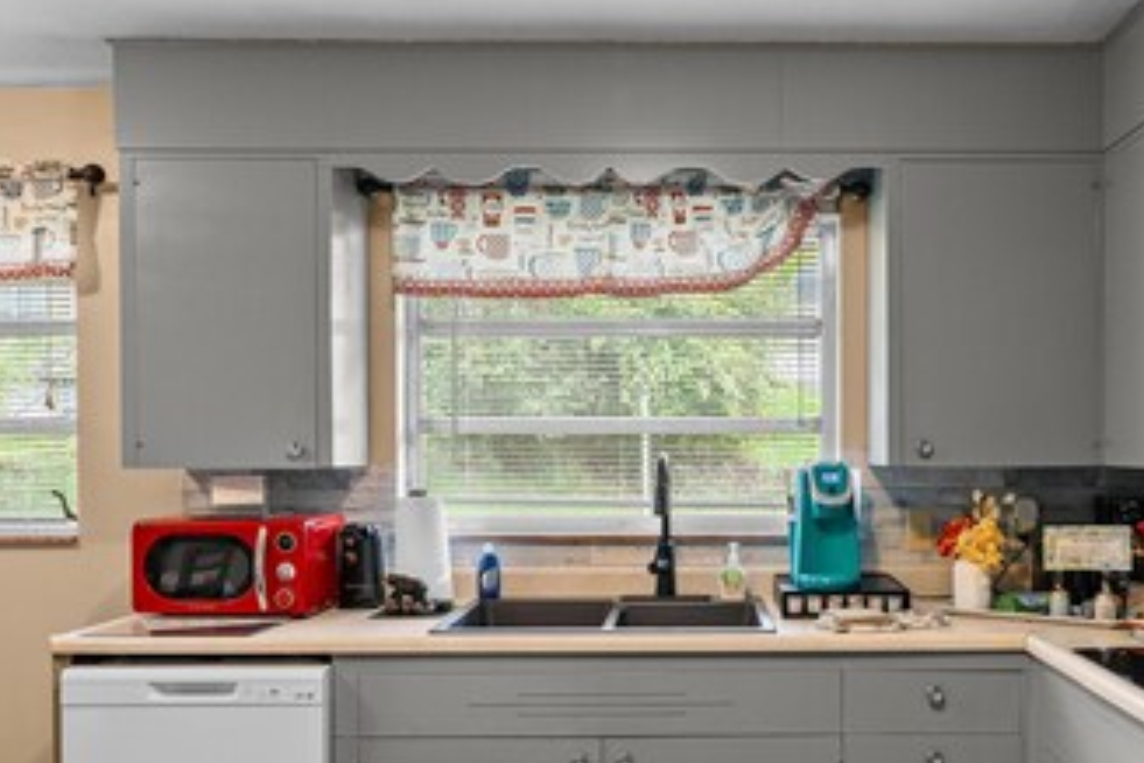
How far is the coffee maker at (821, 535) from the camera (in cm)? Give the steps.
Opposite edges: (826, 460), (825, 592)
True size ≈ 34.3 cm
Size in pixels = √((826 - 825)² + (592 - 460)²) = 132 px
Focal length ≈ 1180 px
Distance = focal length · true size / size in pixels = 1180 · 34.3 / 132 = 306.6 cm
